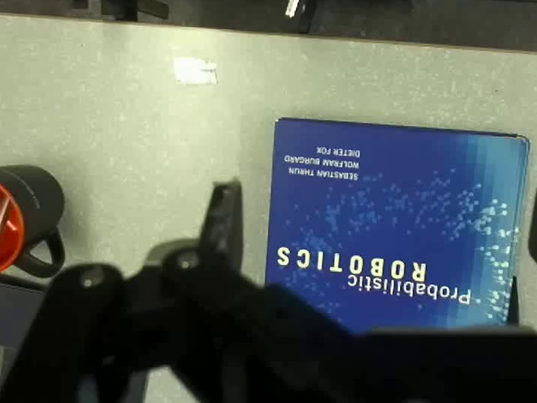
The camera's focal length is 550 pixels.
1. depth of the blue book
roughly 46.7 centimeters
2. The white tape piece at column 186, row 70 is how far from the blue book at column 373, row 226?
roughly 21.9 centimeters
